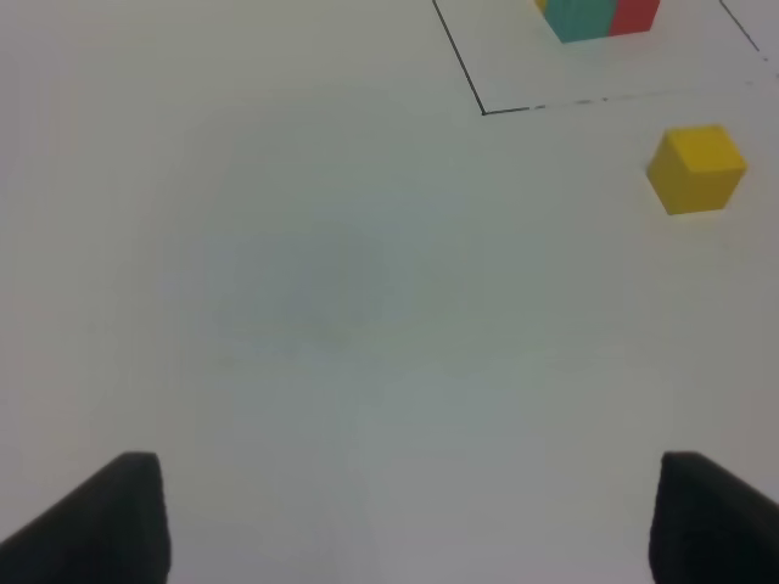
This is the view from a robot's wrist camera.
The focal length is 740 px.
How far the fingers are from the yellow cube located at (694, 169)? Roughly 15.6 inches
